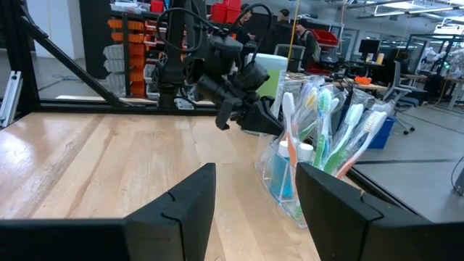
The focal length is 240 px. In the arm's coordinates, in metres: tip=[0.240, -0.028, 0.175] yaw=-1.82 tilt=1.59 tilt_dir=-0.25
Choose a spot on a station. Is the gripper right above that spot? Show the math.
Station: pixel (308, 156)
Going straight down, the gripper lands: below the picture
Offset right in the picture ≈ 0.093 m
Offset up in the picture ≈ 0.178 m
Picture right, in the arm's axes = (cos(yaw), sin(yaw)) = (cos(-1.82), sin(-1.82)) = (-0.247, -0.969)
Picture up, in the arm's axes = (-sin(yaw), cos(yaw)) = (0.969, -0.247)
Move = offset right × picture right + offset up × picture up = 0.093 × (-0.247, -0.969) + 0.178 × (0.969, -0.247) = (0.150, -0.134) m
Target = tip + move = (0.240, -0.028) + (0.150, -0.134) = (0.390, -0.162) m
Length of the move = √(0.150² + (-0.134)²) = 0.201 m
Lined up (within 0.02 m)? 0.201 ≥ 0.02, so no
